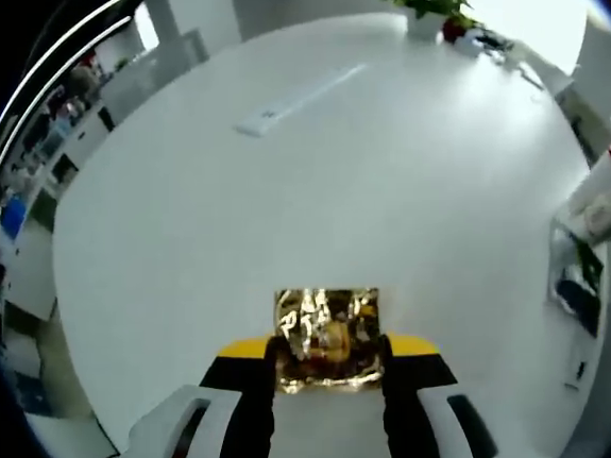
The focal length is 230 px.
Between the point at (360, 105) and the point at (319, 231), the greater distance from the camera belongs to the point at (360, 105).
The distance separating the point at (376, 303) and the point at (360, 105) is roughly 265 mm.
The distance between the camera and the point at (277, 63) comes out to 405 mm.
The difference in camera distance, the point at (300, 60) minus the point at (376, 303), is 278 mm.
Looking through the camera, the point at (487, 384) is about 101 mm away.
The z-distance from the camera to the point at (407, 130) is 240 mm.
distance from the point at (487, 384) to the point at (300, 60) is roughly 604 mm
